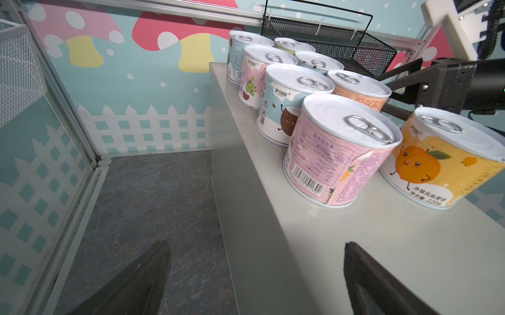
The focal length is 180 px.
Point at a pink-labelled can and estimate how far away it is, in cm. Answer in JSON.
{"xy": [344, 139], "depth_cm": 11.1}
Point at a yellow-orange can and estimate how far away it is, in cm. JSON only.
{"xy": [448, 156], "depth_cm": 13.7}
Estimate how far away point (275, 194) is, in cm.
15.0
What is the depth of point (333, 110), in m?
0.143
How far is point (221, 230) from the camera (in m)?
0.470
